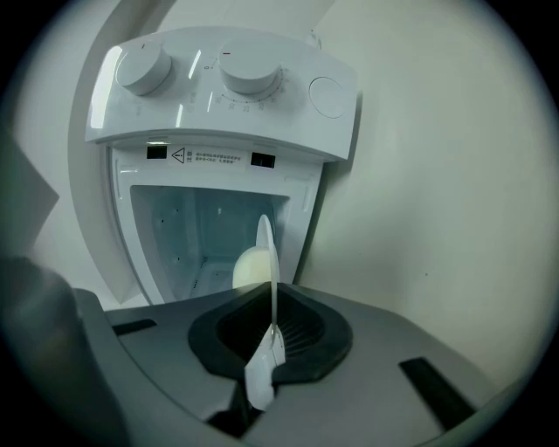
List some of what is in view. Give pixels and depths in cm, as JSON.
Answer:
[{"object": "bun", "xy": [249, 265], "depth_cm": 12.3}, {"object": "plate", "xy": [266, 253], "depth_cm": 12.3}]

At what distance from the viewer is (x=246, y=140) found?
0.301 feet

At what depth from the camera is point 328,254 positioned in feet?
0.493

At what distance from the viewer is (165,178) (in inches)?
3.96

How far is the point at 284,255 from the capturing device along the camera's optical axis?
171 millimetres

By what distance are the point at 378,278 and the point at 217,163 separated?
171 millimetres

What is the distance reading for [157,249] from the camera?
15.3 cm

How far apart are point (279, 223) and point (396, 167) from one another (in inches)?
5.51

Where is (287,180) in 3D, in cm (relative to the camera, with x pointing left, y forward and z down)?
(-1.0, 13.3, -4.1)

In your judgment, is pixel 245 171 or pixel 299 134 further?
pixel 245 171

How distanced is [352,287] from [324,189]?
11.8 centimetres

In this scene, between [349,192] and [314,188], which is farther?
[314,188]

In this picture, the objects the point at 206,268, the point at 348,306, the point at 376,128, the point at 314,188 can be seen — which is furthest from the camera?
the point at 206,268

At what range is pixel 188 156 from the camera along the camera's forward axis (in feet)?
0.327

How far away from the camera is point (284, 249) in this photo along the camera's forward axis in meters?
0.167

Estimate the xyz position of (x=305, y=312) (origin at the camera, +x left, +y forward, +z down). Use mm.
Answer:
(-17, 72, 59)

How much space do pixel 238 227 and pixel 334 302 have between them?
0.385m

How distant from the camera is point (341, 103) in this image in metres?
0.083
